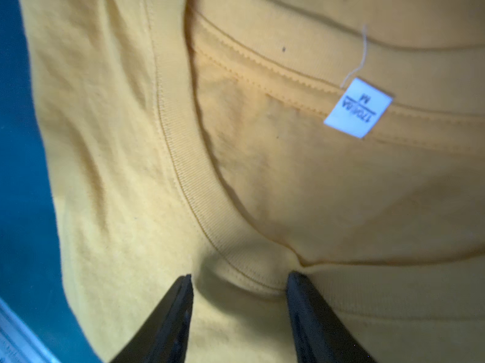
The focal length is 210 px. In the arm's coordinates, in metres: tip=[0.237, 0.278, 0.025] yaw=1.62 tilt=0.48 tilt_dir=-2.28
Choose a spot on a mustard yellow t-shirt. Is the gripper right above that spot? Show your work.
Mustard yellow t-shirt: at (205, 179)
Spot straight below the gripper: (238, 287)
Gap right in the picture: about -0.018 m
Gap up in the picture: about 0.048 m
Picture right, in the arm's axes = (cos(yaw), sin(yaw)) = (cos(1.62), sin(1.62)) = (-0.049, 0.999)
Picture up, in the arm's axes = (-sin(yaw), cos(yaw)) = (-0.999, -0.049)
Move = gap right * picture right + gap up * picture up = -0.018 * (-0.049, 0.999) + 0.048 * (-0.999, -0.049) = (-0.047, -0.020) m
Target = tip + move = (0.237, 0.278) + (-0.047, -0.020) = (0.190, 0.258) m
Distance to move = sqrt((-0.047)^2 + (-0.020)^2) = 0.051 m
Lined up (within 0.02 m)? 0.051 >= 0.02, so no
